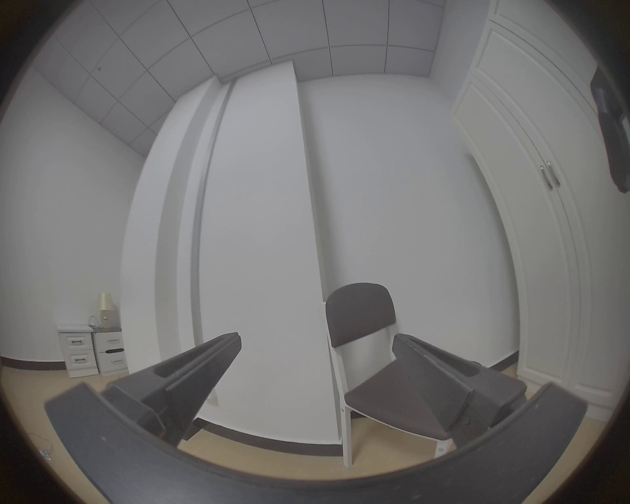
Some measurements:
Prompt: distance from camera to the surface at <366, 102>, in inches? Write numbers in words.
Response: Forty-four inches

Prompt: Which one is more in the foreground, the surface at <264, 338> or the surface at <277, 114>?
Response: The surface at <264, 338>

Prompt: Which sits further from the lens, the surface at <321, 151> or the surface at <364, 395>?
Response: The surface at <321, 151>

Prompt: Tell me how far into the scene the surface at <307, 397> sits, measured from the camera. (Unit: inches) Write numbers in words.
Response: Twenty-two inches

Prompt: How far off is the surface at <295, 188> from whoever took this picture, in inches? Write numbers in words.
Response: Twenty-nine inches

Prompt: Between the surface at <277, 114> and the surface at <364, 395>, what's the distance, in inches? Write numbers in words.
Response: Fifty-seven inches

Prompt: How far would I have to move to get from the surface at <264, 338> to the surface at <307, 397> in a straight line, in inches? Write numbers in words.
Response: Twelve inches

